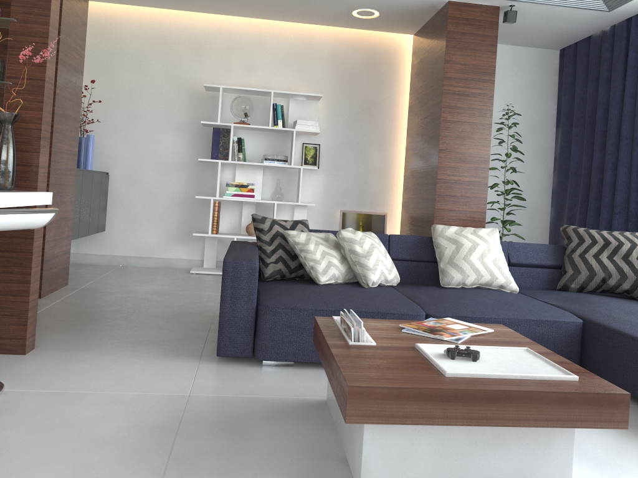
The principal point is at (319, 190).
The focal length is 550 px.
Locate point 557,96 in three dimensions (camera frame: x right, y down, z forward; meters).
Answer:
(2.55, -0.99, 5.87)

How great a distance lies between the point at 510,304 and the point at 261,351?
1.35 m

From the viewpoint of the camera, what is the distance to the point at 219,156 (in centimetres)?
534

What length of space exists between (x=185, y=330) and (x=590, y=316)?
2.20 meters

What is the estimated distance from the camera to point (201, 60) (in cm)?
556

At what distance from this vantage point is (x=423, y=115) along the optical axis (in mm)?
5143

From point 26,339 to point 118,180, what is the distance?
3.08m

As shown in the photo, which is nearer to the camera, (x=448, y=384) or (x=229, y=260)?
(x=448, y=384)

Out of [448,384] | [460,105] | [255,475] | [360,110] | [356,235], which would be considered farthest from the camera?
[360,110]

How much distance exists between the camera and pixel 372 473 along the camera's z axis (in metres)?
1.55

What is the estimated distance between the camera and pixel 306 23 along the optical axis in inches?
218

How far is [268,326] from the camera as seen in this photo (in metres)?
2.59

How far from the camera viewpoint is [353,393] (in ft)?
4.73

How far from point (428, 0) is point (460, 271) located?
2.49 meters

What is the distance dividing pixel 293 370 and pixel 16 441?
1.21 metres

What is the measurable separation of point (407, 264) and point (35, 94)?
2.35 meters

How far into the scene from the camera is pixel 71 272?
4875 millimetres

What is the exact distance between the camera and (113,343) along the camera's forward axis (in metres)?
2.83

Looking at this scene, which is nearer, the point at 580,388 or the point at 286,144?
the point at 580,388

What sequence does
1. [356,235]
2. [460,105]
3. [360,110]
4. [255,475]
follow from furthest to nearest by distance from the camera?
[360,110] → [460,105] → [356,235] → [255,475]

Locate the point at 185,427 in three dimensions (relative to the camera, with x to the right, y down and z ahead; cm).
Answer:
(-46, 82, 190)

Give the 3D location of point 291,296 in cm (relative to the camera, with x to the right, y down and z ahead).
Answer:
(-14, 54, 277)
